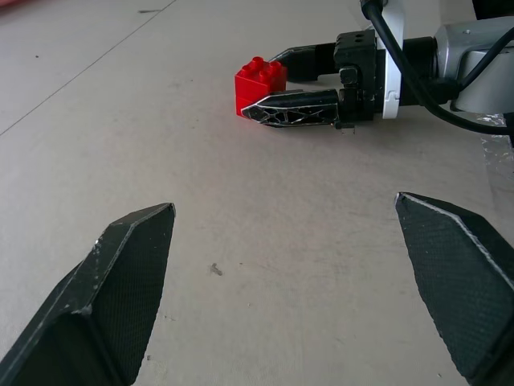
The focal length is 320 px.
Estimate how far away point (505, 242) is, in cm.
6.4
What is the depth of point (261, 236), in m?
0.196
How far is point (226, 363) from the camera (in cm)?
14.9
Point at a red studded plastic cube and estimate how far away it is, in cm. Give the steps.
Location: (259, 78)
Edge pixels: (235, 94), (282, 66)
Apparent span = √((282 − 235)² + (94 − 66)²) = 55 px
True span ≈ 4.3 cm
Depth = focal length × true span ÷ apparent span = 320 × 4.3 ÷ 55 = 25.0 cm
